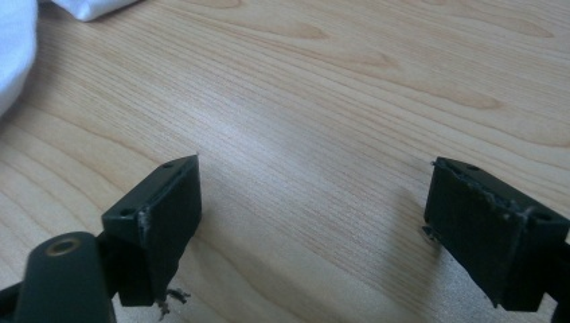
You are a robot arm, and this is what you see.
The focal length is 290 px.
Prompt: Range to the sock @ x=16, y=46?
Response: Approximately 12.3 centimetres

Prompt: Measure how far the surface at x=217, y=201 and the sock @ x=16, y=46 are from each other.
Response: Approximately 11.0 centimetres

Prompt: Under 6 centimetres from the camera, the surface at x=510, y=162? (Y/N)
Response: N

